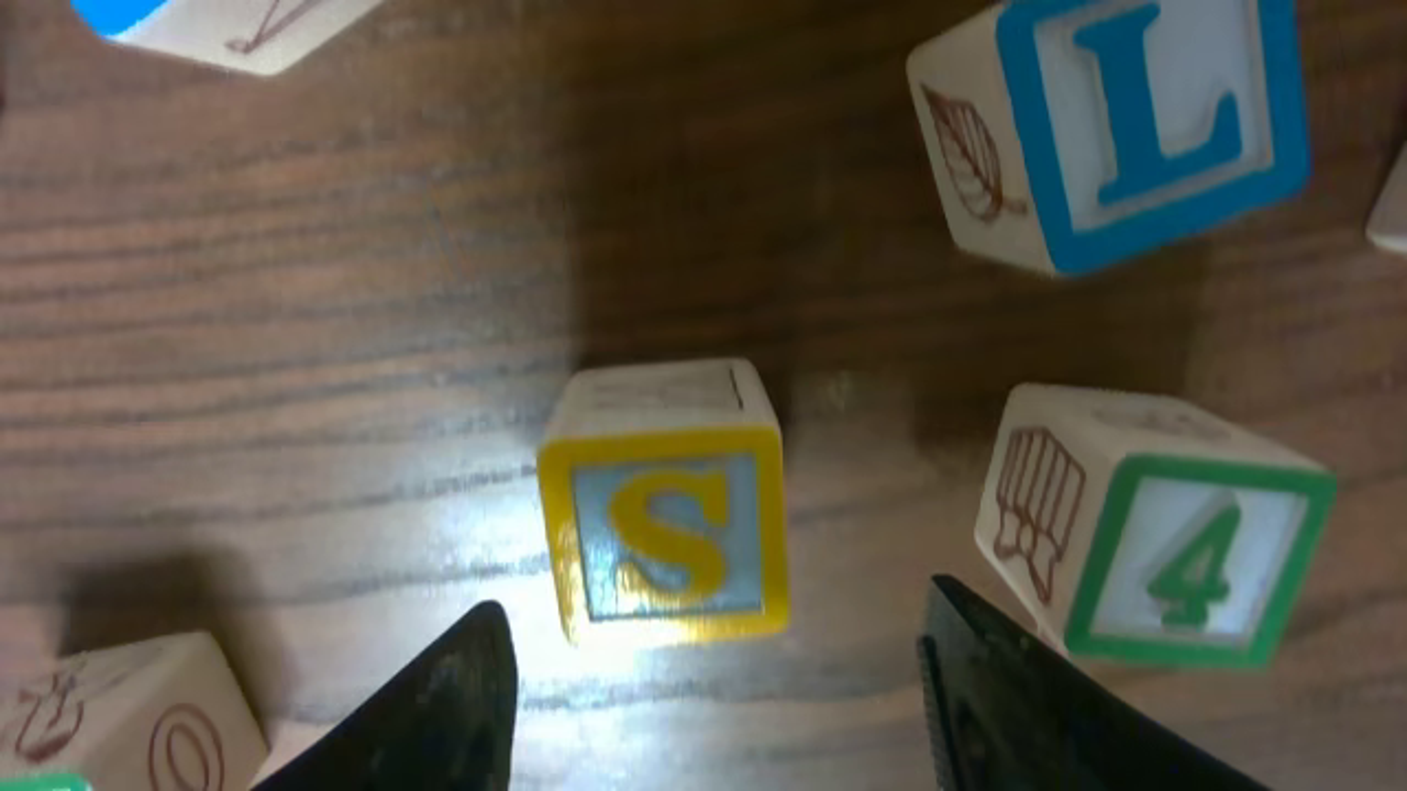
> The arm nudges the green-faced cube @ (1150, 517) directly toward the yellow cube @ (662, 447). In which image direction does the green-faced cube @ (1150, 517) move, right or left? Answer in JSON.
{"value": "left"}
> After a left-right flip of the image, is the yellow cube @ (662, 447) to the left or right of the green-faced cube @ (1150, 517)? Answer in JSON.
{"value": "right"}
